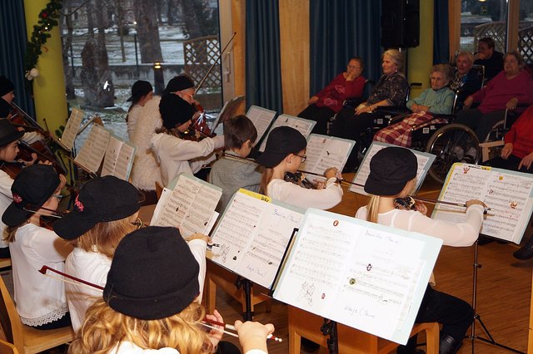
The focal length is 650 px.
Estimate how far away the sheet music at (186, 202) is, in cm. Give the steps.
Endpoints: (160, 196), (217, 217)
Real size ≈ 25.7 cm
Apparent size = √((217 − 160)² + (217 − 196)²) = 61 px
Distance from the camera = focal length × real size / apparent size = 650 × 25.7 / 61 = 273.9 cm
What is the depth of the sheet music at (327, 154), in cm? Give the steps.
Endpoints: (306, 139), (353, 148)
Real size ≈ 27.4 cm
Apparent size = √((353 − 306)² + (148 − 139)²) = 48 px
Distance from the camera = focal length × real size / apparent size = 650 × 27.4 / 48 = 371.0 cm
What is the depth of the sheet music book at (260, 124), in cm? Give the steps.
Endpoints: (275, 111), (254, 144)
Real size ≈ 32.5 cm
Apparent size = √((275 − 254)² + (144 − 111)²) = 39 px
Distance from the camera = focal length × real size / apparent size = 650 × 32.5 / 39 = 541.7 cm
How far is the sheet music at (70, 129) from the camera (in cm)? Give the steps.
Endpoints: (80, 109), (65, 148)
Real size ≈ 31.8 cm
Apparent size = √((80 − 65)² + (148 − 109)²) = 42 px
Distance from the camera = focal length × real size / apparent size = 650 × 31.8 / 42 = 492.1 cm
